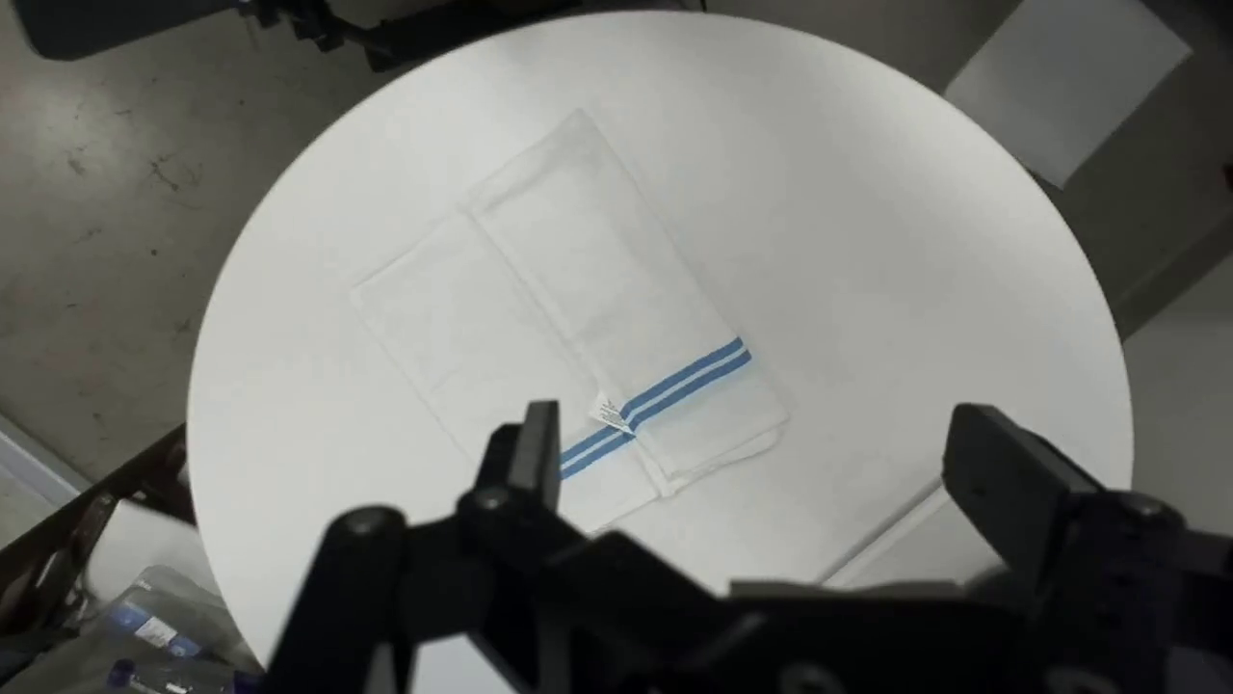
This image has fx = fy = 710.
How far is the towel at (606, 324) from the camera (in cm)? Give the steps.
Real size ≈ 33.3 cm
Edges: (499, 171), (708, 471)
Size in pixels = √((708 − 499)² + (471 − 171)²) = 366 px
Depth = focal length × real size ÷ size in pixels = 710 × 33.3 ÷ 366 = 64.6 cm
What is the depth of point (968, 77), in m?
1.314
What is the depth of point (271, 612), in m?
0.758
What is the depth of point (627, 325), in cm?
63.9
